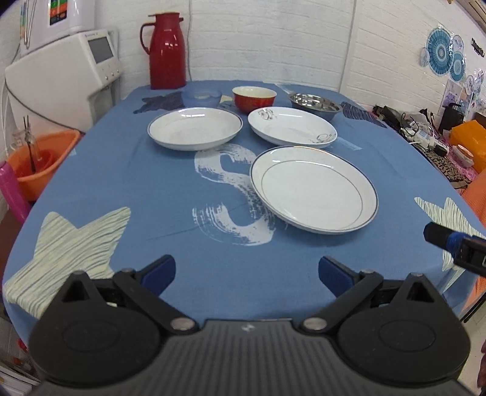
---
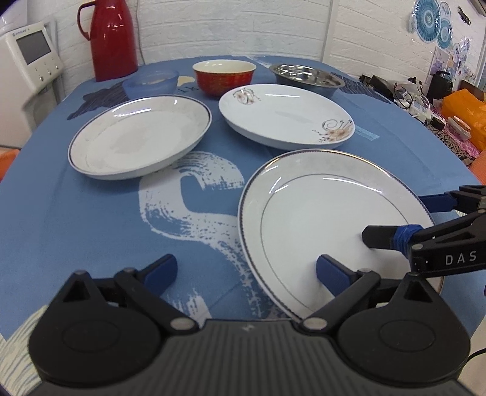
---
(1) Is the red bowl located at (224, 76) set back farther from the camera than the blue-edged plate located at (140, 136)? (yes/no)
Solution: yes
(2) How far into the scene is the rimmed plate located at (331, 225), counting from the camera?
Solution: around 18.1 centimetres
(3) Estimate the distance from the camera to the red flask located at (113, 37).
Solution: around 40.4 centimetres
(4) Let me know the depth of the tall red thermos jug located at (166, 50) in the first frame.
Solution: around 61.6 centimetres
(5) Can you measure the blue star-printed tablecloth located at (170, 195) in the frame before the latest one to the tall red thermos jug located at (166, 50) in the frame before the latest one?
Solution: around 63.3 centimetres
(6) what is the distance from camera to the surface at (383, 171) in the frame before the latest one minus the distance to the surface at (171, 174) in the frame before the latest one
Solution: around 7.0 centimetres
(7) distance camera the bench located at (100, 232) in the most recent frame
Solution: around 16.6 centimetres
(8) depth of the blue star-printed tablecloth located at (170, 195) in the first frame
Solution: around 29.1 centimetres
